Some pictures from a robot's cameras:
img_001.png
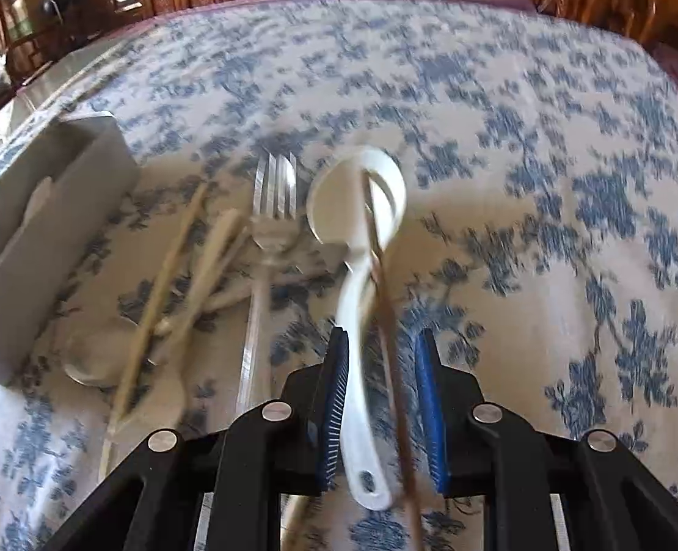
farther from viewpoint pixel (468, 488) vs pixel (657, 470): pixel (657, 470)
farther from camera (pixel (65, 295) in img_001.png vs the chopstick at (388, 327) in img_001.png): pixel (65, 295) in img_001.png
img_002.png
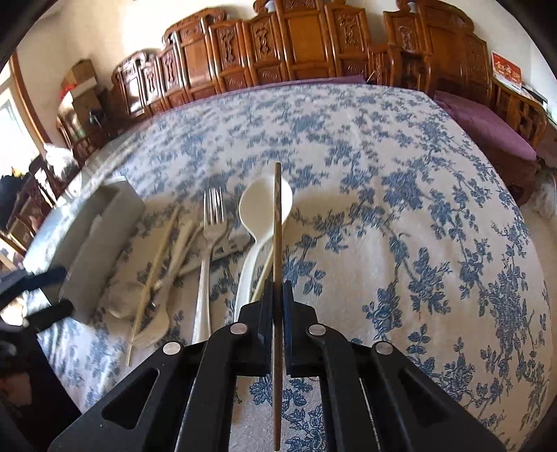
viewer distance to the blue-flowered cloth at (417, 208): 7 inches
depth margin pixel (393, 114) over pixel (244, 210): 5 inches
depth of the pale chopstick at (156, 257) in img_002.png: 8 inches
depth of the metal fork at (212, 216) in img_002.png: 9 inches
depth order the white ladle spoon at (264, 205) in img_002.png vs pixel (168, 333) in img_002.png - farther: the white ladle spoon at (264, 205) in img_002.png
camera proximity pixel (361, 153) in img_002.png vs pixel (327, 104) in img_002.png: pixel (361, 153) in img_002.png
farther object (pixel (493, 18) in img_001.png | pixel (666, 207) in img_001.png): pixel (493, 18) in img_001.png
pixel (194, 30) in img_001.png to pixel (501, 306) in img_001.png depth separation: 14 inches
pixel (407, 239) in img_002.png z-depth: 7 inches
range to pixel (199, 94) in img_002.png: 45 inches
